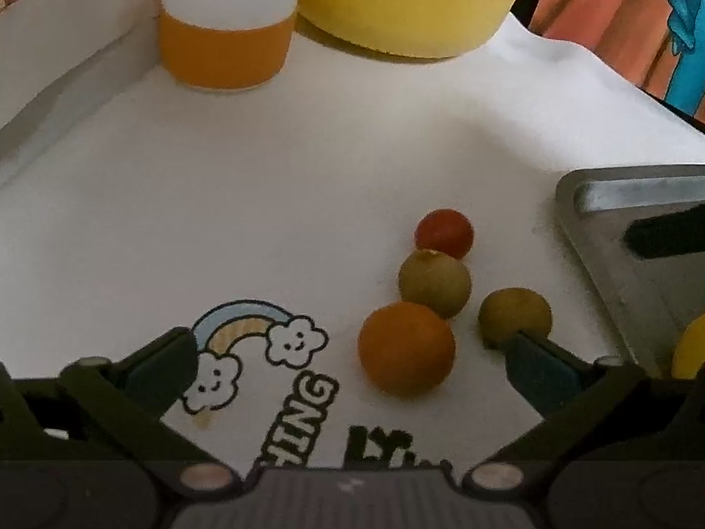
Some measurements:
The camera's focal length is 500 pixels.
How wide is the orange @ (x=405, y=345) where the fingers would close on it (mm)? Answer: 32
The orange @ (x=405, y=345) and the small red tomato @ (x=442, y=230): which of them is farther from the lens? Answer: small red tomato
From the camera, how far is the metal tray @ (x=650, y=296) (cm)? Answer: 22.1
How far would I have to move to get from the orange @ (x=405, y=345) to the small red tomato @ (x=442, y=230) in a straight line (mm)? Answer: 61
